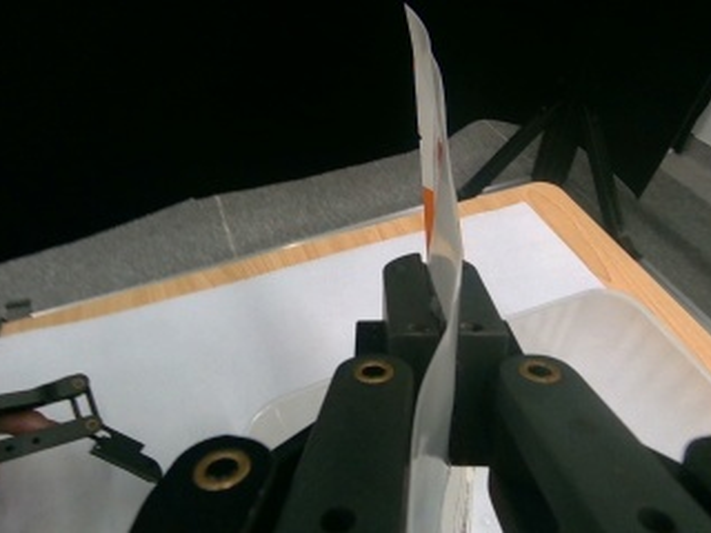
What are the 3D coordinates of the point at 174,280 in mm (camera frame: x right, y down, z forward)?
(-164, 13, 449)

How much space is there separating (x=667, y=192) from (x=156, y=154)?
60.44 inches

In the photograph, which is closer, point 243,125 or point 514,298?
point 514,298

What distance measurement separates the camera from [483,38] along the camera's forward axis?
1.395 metres

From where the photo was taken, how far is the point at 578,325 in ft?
0.969

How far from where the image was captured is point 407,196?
1519 mm

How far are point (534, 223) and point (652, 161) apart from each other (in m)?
0.946

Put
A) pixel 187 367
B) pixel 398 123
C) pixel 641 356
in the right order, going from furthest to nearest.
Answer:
pixel 398 123 > pixel 187 367 > pixel 641 356

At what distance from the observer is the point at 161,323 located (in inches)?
15.54

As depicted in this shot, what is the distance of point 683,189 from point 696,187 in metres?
0.047

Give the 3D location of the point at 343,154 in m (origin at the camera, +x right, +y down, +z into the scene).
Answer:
(-0.036, -0.355, 1.536)

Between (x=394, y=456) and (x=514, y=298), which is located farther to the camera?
(x=514, y=298)

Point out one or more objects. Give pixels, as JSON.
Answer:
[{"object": "packet", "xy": [436, 238]}]

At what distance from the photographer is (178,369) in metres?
0.366

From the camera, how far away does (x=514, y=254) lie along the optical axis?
0.432 m

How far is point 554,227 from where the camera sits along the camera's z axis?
18.59 inches

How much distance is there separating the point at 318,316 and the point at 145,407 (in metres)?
0.140

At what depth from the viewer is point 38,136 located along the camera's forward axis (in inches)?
46.25
